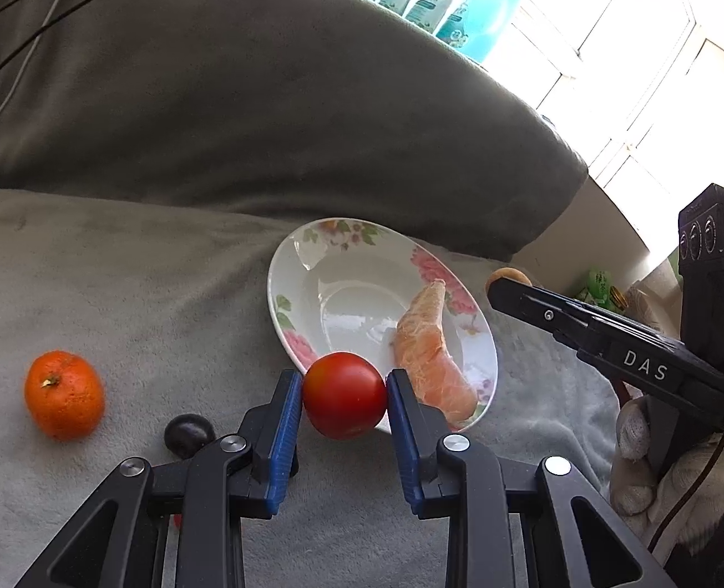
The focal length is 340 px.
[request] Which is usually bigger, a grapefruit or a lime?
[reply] A grapefruit is usually much bigger than a lime.
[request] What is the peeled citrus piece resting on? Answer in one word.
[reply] Plate
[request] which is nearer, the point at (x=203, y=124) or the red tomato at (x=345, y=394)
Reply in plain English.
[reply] The red tomato at (x=345, y=394) is closer to the camera.
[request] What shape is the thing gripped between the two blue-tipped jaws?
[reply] Round, like a ball
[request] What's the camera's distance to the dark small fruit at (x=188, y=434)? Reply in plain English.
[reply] Maybe 5.0 in.
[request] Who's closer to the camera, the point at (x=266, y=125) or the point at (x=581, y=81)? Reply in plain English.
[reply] The nearer one is the point at (x=266, y=125).
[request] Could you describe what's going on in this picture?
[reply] A gripper with blue-tipped jaws is holding a shiny red tomato above a grey cloth. Behind it is a white floral plate with peeled citrus segments on it, and an orange citrus fruit and a small dark round item lie on the cloth. Another dark device marked DAS and a gloved hand are visible on the right, with a bright window behind.
